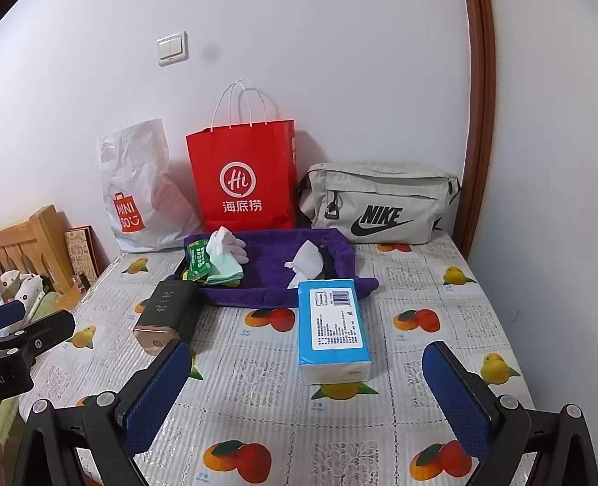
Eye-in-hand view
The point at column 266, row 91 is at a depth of 61 cm.
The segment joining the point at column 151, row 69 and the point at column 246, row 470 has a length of 89 cm.
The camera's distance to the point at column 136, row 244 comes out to 63 cm.
